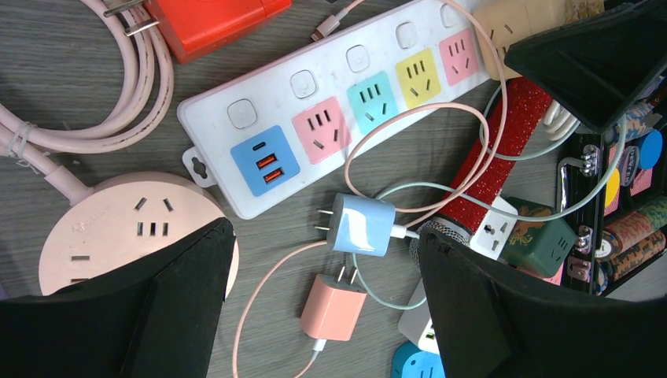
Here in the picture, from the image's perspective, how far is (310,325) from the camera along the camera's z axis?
262 mm

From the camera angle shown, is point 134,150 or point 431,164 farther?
point 431,164

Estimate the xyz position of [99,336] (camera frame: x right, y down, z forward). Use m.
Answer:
(-0.043, 0.027, 0.062)

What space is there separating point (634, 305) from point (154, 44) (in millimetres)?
222

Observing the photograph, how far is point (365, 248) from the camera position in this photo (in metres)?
0.255

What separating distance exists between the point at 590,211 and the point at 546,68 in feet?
0.801

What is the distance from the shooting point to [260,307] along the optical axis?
0.860 feet

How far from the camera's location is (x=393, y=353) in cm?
33.9

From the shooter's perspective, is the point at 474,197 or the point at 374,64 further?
the point at 474,197

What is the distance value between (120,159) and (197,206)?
0.055 meters

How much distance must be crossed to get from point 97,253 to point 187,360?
115mm

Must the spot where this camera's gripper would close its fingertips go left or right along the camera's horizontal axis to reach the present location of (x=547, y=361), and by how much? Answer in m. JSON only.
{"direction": "right", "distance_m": 0.044}

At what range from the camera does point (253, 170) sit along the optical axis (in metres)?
0.205

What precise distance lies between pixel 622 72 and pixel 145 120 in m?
0.265

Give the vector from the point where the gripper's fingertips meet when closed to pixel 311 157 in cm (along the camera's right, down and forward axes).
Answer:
(-1.1, -3.9, 7.1)

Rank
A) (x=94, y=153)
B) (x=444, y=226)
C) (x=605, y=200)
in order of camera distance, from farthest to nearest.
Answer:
1. (x=605, y=200)
2. (x=444, y=226)
3. (x=94, y=153)

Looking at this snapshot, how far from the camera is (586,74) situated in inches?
7.97

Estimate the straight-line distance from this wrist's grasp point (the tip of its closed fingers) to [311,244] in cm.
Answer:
11.7

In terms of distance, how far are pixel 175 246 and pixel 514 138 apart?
0.936ft

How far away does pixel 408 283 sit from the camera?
32.7cm

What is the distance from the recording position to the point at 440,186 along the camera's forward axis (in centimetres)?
29.2

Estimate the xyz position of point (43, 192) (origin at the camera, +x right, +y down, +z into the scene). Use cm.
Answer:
(-16.1, 0.2, 18.7)

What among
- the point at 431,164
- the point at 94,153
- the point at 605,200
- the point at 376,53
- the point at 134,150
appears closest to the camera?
the point at 94,153

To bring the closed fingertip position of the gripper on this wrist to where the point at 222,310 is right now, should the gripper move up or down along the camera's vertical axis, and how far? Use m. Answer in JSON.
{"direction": "down", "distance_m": 0.070}

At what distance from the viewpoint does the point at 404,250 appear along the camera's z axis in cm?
31.5

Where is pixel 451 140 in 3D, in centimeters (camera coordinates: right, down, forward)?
(10.8, -4.5, 31.0)

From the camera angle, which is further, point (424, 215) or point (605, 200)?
point (605, 200)
